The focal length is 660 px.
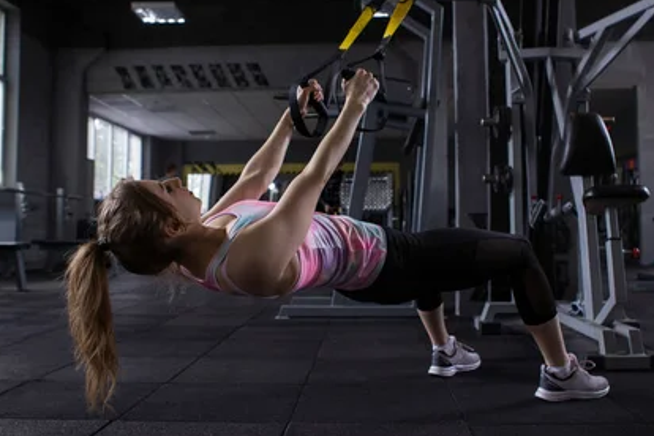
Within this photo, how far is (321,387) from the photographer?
2.24 m

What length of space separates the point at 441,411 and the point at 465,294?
105 inches

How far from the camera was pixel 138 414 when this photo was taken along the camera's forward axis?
1.93m

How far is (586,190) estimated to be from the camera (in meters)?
2.60

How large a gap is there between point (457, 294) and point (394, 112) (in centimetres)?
122

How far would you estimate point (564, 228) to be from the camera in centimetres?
423

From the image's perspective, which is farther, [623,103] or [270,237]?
[623,103]

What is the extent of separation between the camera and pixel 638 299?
5.09 metres

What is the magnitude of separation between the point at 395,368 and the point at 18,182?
7.03 m

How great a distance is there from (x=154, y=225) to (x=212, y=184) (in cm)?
1176

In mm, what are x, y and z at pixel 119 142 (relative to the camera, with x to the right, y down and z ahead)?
(-4248, -1540, 13420)

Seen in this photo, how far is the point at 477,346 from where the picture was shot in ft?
9.74

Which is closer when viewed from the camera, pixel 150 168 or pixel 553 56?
pixel 553 56

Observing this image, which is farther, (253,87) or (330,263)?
(253,87)

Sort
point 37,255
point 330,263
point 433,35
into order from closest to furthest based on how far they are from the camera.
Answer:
point 330,263 < point 433,35 < point 37,255

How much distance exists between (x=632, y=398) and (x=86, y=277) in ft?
5.40

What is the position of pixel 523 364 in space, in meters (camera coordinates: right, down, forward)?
(0.77, 0.57, 2.58)

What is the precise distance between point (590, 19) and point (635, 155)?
2.26 meters

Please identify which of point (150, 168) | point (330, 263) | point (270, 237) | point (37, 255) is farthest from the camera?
point (150, 168)

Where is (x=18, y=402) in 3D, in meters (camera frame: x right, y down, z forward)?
(-0.97, 0.58, 2.09)

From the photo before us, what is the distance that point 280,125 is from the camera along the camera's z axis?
74.2 inches

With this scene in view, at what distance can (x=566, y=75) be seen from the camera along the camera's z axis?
12.6 ft

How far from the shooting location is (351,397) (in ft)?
6.91
